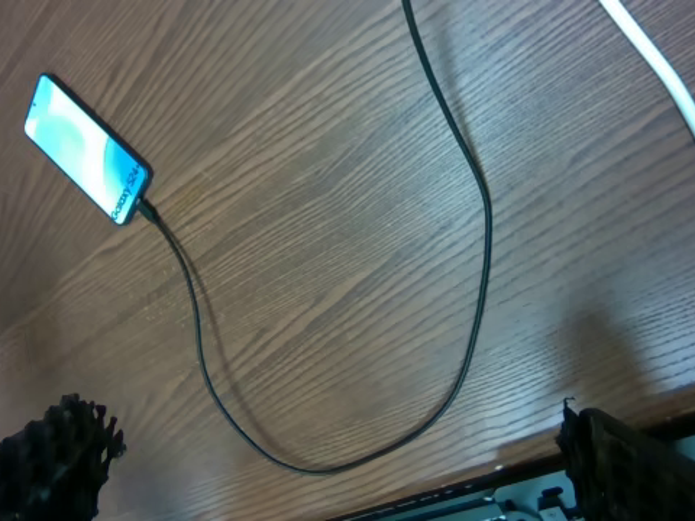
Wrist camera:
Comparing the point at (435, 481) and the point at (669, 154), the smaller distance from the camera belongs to the point at (669, 154).
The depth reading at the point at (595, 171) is 31.5 centimeters.
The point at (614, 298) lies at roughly 33.0 centimeters from the camera.
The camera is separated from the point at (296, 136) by 38.7 centimeters.
